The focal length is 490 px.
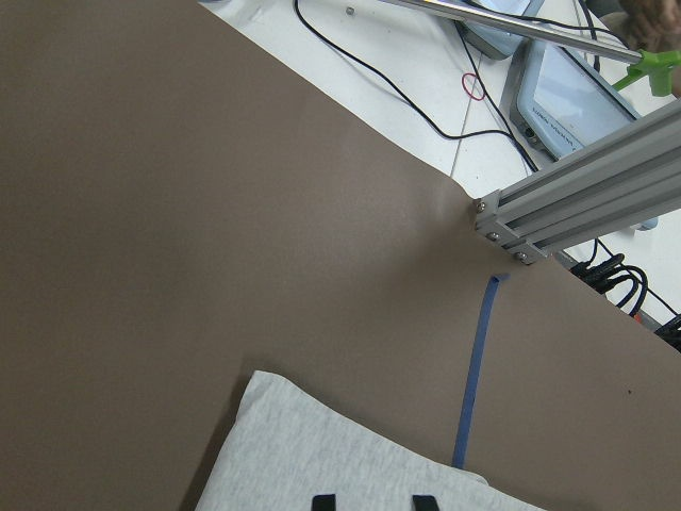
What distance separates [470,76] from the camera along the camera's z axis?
0.66 m

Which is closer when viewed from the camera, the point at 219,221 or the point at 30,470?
the point at 30,470

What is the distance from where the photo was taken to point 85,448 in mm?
227

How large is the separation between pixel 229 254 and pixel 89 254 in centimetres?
7.4

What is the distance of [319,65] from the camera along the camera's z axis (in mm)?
527

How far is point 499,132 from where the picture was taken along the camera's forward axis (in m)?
0.66

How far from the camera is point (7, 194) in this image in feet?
0.80

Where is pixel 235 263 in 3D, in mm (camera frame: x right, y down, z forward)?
(-62, 3, 293)

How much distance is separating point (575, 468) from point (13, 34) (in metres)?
0.48

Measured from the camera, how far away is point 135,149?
11.15 inches

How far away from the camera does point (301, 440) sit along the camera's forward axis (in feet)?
0.91

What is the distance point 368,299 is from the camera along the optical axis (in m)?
0.34

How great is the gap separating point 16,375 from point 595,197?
1.152ft

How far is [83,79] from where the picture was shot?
0.28 meters

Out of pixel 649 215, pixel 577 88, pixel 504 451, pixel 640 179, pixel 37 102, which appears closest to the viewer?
pixel 37 102

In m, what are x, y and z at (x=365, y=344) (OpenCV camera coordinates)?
(0.016, 0.056, 0.323)

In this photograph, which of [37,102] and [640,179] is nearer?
[37,102]

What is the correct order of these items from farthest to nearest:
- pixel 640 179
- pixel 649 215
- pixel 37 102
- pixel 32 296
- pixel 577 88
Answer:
pixel 577 88
pixel 649 215
pixel 640 179
pixel 37 102
pixel 32 296

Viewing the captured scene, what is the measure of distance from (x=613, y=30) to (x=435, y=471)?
0.97 meters

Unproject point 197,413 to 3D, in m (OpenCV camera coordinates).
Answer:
(-0.075, 0.081, 0.258)

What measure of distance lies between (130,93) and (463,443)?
0.31 metres

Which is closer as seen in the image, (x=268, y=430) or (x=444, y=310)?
(x=268, y=430)

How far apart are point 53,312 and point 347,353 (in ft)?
0.54
